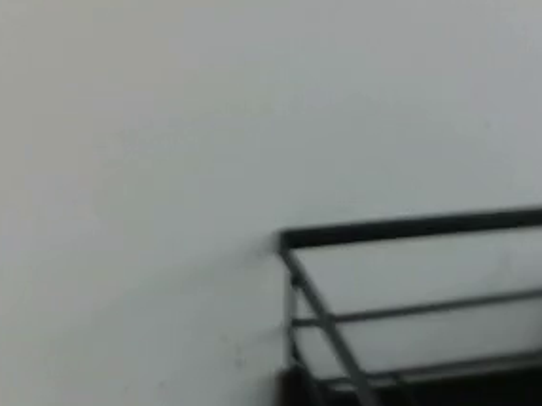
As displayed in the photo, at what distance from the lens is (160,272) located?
0.56 metres

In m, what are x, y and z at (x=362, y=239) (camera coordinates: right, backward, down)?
(0.046, -0.581, 0.019)

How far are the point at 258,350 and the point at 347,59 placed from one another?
163 mm

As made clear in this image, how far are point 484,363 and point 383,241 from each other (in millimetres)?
116

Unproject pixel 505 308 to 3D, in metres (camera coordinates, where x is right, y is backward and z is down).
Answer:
(0.130, -0.635, 0.058)

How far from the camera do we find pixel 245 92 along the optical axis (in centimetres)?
52.5

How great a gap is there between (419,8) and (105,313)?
8.19 inches

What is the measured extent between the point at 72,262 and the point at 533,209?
0.24 metres

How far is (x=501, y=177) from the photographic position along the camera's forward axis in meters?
0.59

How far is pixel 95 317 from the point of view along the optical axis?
563 millimetres

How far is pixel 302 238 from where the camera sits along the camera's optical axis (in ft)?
1.87

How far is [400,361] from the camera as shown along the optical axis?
2.081 ft

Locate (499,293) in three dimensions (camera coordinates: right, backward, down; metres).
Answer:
(0.125, -0.628, 0.049)

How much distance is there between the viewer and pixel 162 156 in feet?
1.74

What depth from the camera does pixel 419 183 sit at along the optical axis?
576 mm

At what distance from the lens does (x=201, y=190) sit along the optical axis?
1.783 feet

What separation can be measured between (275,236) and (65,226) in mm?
102

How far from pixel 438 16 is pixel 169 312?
0.19m
